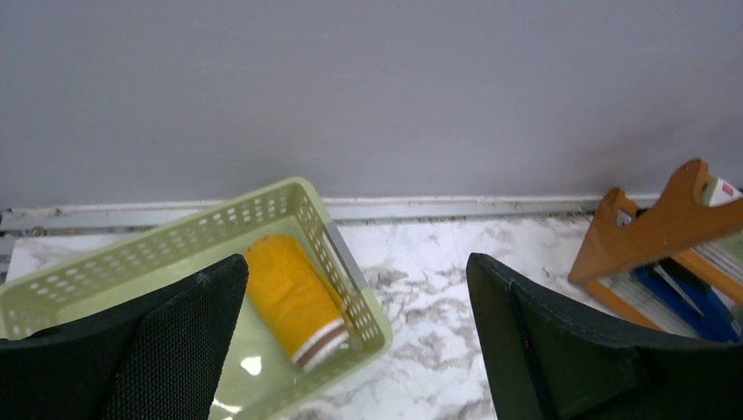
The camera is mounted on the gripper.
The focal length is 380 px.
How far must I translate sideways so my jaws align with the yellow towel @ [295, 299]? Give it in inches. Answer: 2.9 inches to the left.
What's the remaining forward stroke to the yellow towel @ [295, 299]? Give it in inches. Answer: 4.0 inches.
